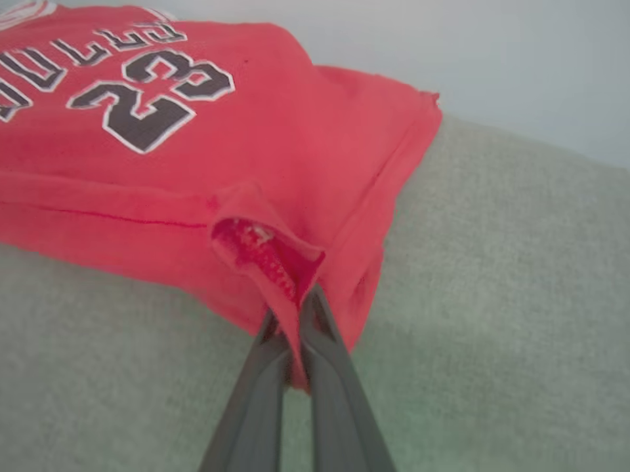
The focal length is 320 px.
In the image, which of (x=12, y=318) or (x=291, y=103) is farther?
(x=291, y=103)

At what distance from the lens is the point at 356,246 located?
0.498ft

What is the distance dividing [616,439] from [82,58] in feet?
1.24

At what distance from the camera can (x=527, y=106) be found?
0.34 m

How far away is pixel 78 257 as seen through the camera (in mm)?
149

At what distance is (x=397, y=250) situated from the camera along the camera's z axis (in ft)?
0.57

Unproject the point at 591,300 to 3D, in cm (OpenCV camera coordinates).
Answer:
(14.4, 3.4, 17.6)

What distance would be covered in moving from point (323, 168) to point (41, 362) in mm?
163

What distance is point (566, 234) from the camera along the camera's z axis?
194 mm

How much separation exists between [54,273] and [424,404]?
18.5 centimetres

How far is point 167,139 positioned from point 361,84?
5.08 inches

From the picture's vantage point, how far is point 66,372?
0.13 m

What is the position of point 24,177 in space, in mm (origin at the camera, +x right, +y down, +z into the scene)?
(-152, -31, 156)

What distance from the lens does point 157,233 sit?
0.492 ft

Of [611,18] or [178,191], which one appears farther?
[611,18]

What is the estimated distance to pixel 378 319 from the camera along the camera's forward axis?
0.518ft

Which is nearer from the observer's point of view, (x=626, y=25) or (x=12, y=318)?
(x=12, y=318)

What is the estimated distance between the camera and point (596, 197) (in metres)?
0.21

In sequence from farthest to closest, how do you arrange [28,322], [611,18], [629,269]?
[611,18]
[629,269]
[28,322]

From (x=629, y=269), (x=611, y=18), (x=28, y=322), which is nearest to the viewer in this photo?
(x=28, y=322)

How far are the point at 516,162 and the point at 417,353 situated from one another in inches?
5.71

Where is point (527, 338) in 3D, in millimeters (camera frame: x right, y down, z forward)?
(102, 49, 163)

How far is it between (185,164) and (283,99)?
0.241 feet
